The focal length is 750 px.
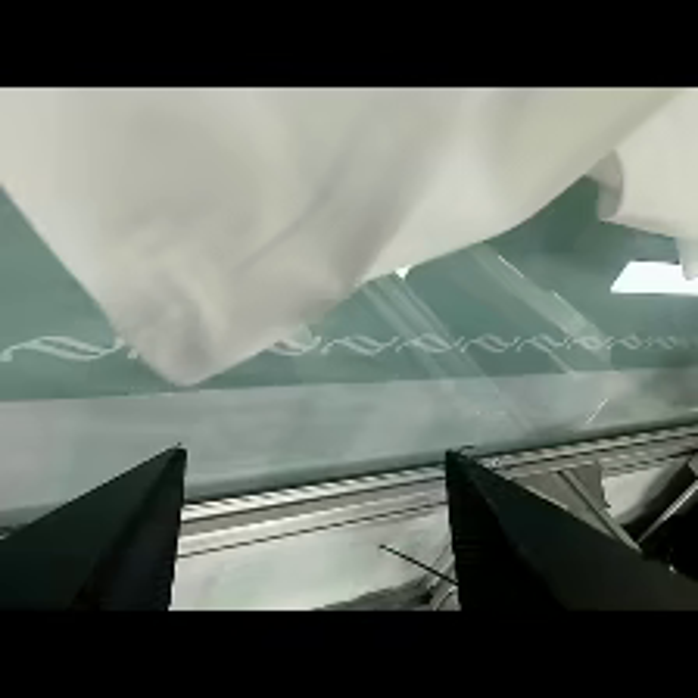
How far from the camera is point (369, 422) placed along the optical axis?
12.52 inches

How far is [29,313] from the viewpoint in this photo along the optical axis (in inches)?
7.71

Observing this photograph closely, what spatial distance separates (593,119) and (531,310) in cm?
9.3

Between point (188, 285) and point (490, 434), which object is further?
point (490, 434)

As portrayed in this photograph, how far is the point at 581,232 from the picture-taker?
297 mm

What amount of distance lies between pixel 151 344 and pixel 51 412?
0.037m

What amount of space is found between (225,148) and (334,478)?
0.611 feet

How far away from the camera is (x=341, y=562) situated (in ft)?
1.328

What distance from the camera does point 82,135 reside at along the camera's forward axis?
168 millimetres

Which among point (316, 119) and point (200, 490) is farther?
point (200, 490)

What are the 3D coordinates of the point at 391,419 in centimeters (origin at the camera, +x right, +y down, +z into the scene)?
(2.8, 2.5, 32.4)

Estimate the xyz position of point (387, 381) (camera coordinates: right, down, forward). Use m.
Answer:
(0.025, 0.008, 0.303)

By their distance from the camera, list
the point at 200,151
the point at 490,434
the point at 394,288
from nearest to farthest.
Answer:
the point at 200,151, the point at 394,288, the point at 490,434

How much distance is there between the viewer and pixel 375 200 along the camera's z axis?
225 millimetres

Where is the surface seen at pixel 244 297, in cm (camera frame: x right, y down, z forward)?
(-2.5, -1.9, 22.8)

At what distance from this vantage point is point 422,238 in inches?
9.69

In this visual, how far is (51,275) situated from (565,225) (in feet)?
0.631

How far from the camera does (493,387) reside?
35.2 centimetres

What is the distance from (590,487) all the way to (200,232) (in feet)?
1.181

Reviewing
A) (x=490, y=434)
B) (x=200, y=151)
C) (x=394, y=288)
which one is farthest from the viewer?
(x=490, y=434)

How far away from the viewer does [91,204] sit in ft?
0.596

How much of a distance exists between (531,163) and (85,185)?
144 millimetres

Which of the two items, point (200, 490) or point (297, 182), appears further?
point (200, 490)
